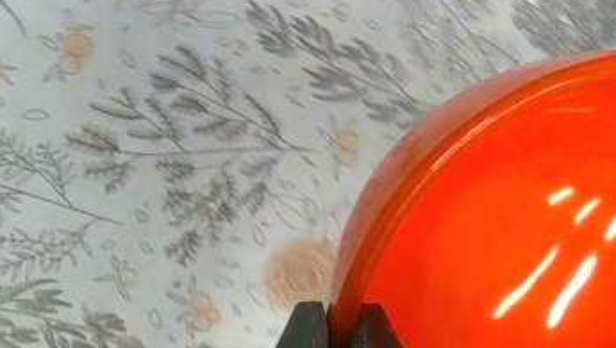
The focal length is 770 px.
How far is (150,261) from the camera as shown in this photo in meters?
0.372

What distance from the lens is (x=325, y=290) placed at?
377mm

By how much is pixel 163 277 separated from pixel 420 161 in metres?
0.267

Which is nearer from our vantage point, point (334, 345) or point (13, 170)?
point (334, 345)

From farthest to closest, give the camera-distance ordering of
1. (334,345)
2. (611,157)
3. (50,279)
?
1. (50,279)
2. (611,157)
3. (334,345)

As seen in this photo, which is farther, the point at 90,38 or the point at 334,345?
the point at 90,38

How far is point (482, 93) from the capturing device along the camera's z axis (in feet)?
0.437

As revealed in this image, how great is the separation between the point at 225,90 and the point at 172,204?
0.203 feet

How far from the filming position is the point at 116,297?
0.368 meters

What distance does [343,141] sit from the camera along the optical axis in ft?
1.267

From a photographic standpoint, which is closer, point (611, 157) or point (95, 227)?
point (611, 157)

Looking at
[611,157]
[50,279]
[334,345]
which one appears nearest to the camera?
[334,345]

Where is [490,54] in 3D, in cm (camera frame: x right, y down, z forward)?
(9.5, -6.2, 39.8)

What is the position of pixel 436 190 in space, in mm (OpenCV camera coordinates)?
(28, 4, 166)

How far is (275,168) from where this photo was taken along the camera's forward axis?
382 mm

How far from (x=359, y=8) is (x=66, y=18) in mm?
143

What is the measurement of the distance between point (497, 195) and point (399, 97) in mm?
224

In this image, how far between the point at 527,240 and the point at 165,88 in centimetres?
24.5

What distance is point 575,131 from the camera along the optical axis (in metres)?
0.164

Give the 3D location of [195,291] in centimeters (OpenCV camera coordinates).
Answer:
(-5.3, 5.7, 37.2)

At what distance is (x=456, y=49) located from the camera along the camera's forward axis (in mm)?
397

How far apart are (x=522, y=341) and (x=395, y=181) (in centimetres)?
7.6

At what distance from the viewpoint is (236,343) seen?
0.371m
